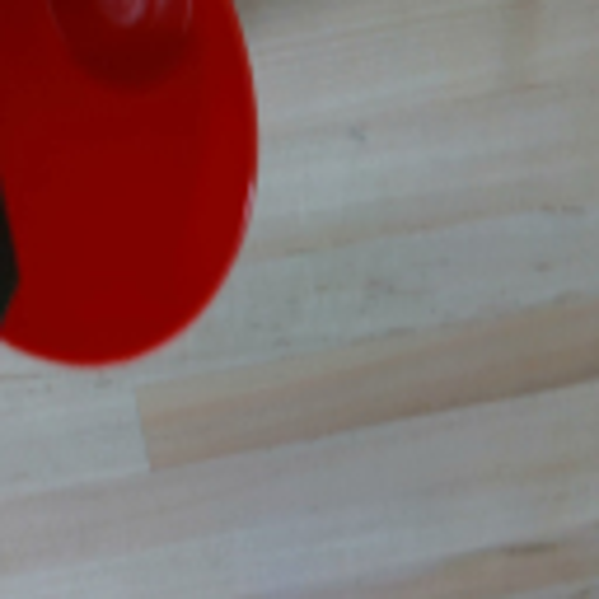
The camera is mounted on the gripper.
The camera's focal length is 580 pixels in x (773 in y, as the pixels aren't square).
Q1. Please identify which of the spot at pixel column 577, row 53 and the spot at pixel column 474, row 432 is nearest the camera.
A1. the spot at pixel column 577, row 53

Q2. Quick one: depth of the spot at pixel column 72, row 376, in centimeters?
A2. 23.6 centimeters

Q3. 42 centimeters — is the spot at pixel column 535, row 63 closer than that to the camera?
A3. yes

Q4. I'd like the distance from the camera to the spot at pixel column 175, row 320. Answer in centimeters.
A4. 13.8 centimeters

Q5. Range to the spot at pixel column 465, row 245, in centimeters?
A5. 23.6 centimeters

